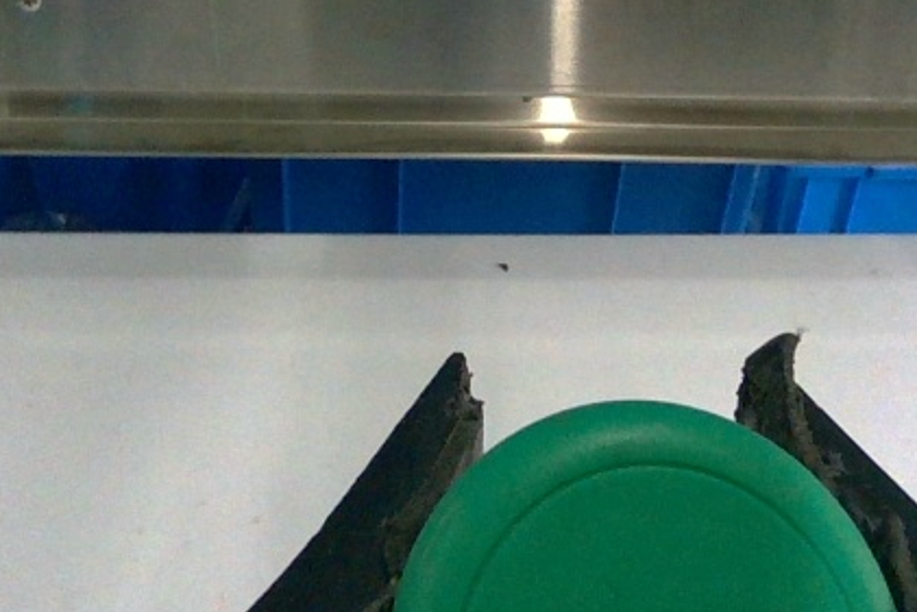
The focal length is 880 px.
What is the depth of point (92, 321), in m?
0.419
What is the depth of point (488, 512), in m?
0.069
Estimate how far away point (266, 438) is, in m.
0.370
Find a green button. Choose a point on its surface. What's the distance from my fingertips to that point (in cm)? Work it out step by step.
Where the fingertips would meet: at (607, 379), depth ≈ 10.1 cm
Green button: at (634, 545), depth ≈ 6.6 cm
Forward = object depth - fingertip depth = 6.6 - 10.1 = -3.5 cm
Right of the fingertips ≈ -0.1 cm
Down from the fingertips ≈ 0.5 cm
Distance = sqrt(forward^2 + right^2 + down^2) = sqrt((-3.5)^2 + (-0.1)^2 + 0.5^2) = 3.5 cm
